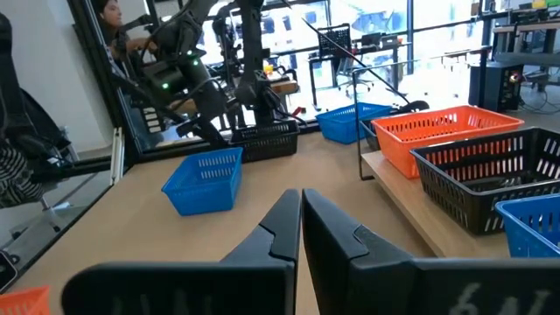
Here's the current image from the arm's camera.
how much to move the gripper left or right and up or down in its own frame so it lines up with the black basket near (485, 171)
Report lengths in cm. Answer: Go 25.0 centimetres right and 8.6 centimetres down.
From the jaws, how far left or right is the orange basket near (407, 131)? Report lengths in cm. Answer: Looks like 21.0 centimetres right.
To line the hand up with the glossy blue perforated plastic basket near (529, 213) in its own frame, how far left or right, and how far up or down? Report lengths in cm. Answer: Move 19.0 centimetres right and 6.6 centimetres down.
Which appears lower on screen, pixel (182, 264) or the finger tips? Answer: Pixel (182, 264) is lower in the frame.
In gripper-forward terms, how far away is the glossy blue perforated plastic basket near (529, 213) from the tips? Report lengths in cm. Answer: I'd say 10.1 centimetres.
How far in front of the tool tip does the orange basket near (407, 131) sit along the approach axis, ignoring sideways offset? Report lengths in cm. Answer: Around 38.3 centimetres forward.
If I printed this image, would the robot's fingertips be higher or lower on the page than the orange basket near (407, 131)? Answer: In the image, the robot's fingertips appear lower than the orange basket near (407, 131).
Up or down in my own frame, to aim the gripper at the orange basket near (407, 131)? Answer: You'd move down.
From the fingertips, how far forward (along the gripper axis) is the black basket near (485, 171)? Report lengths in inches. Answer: Approximately 9.3 inches.
